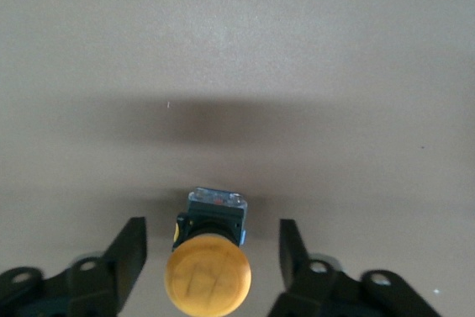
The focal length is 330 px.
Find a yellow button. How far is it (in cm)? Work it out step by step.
Pixel: (207, 279)
Edges: (165, 276), (250, 276)
Span in pixels = 250 - 165 = 85 px
Physical span ~ 3.7 cm
Distance from the camera = focal length * physical span / span in pixels = 330 * 3.7 / 85 = 14.4 cm
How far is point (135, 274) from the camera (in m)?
0.136
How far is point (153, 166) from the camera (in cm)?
21.5
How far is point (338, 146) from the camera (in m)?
0.217
